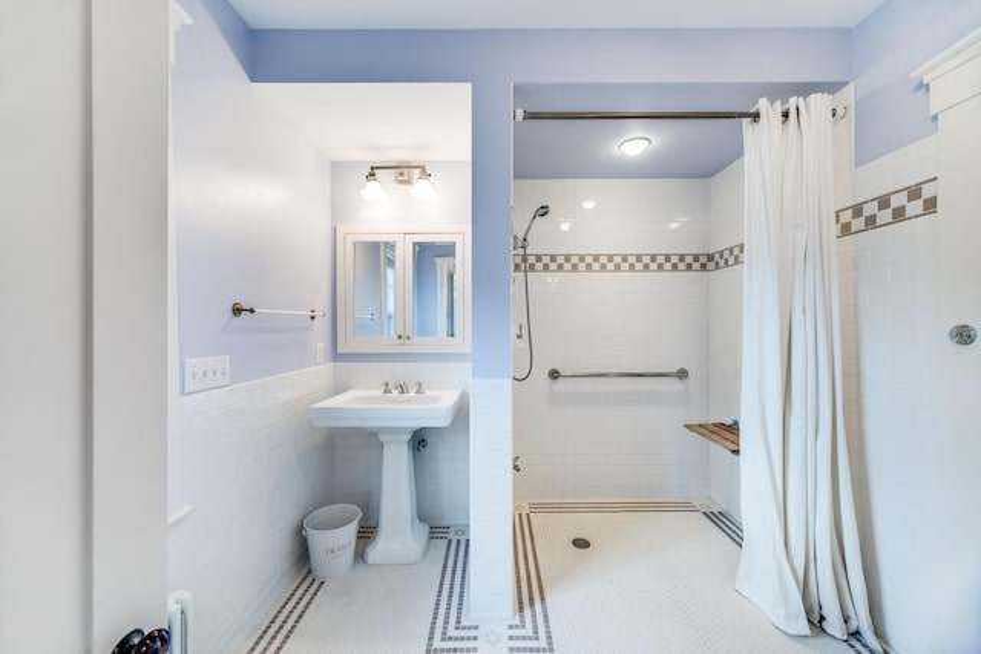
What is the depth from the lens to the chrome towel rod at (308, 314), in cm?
151.0
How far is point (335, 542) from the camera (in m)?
1.852
